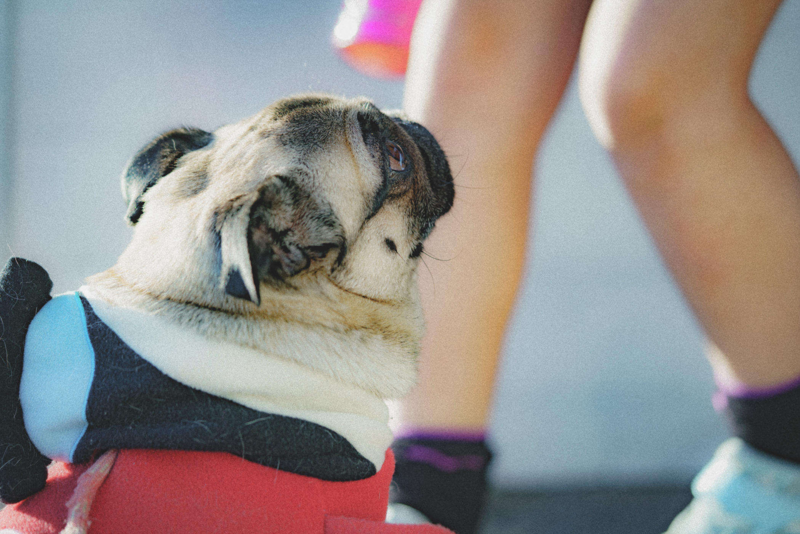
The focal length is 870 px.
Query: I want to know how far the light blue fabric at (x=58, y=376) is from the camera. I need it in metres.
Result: 0.458 metres
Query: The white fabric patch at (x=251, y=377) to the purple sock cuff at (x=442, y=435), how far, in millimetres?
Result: 223 millimetres
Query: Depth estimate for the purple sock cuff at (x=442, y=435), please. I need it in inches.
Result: 25.8 inches
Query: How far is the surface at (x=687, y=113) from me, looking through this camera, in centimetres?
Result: 60.2 centimetres
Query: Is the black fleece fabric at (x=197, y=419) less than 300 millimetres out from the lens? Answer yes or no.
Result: No
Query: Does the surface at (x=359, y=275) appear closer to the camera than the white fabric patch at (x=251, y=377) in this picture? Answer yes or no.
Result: No
